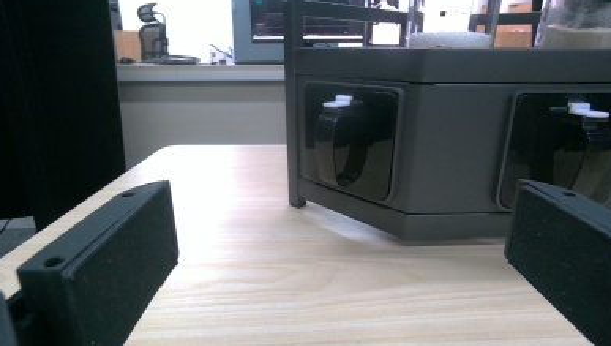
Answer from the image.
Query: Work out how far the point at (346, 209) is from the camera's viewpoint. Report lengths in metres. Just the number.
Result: 0.269
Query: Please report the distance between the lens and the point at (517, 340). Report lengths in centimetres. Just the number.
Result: 16.2
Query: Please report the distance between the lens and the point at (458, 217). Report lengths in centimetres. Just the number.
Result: 23.4
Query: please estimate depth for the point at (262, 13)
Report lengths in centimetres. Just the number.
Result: 181.8
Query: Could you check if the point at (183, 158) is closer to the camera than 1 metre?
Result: yes
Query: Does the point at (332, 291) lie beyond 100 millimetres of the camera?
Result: yes
